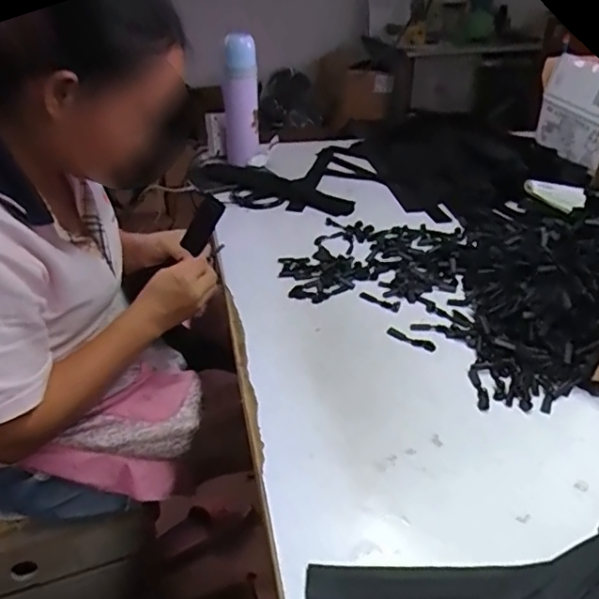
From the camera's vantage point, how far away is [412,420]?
55.8cm

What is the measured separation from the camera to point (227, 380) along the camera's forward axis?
0.760 meters

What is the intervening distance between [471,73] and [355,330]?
7.691 ft

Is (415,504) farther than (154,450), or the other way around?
(154,450)

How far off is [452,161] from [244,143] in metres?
0.415

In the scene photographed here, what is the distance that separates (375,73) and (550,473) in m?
2.250

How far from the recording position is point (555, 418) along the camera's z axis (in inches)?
22.16

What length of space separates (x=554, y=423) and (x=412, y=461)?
152 mm

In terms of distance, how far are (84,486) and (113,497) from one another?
0.137 feet

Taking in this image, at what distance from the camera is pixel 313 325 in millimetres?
692

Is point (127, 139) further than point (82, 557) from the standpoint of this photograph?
No

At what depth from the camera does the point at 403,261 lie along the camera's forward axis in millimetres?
808

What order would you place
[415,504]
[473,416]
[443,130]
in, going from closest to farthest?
1. [415,504]
2. [473,416]
3. [443,130]

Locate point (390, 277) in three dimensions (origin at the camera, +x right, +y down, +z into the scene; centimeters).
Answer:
(12.4, -3.0, 78.1)

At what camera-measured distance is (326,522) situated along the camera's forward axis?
46.2cm

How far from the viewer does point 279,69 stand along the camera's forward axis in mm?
2432

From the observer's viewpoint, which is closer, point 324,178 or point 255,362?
point 255,362

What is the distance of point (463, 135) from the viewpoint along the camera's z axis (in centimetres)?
95.5

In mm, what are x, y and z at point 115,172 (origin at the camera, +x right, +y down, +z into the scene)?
(-251, -173, 775)

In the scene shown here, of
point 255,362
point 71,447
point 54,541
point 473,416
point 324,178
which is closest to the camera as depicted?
point 473,416

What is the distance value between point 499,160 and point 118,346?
68.9 cm

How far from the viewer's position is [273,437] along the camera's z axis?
0.535m

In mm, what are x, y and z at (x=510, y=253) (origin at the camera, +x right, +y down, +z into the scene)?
(274, -59, 740)
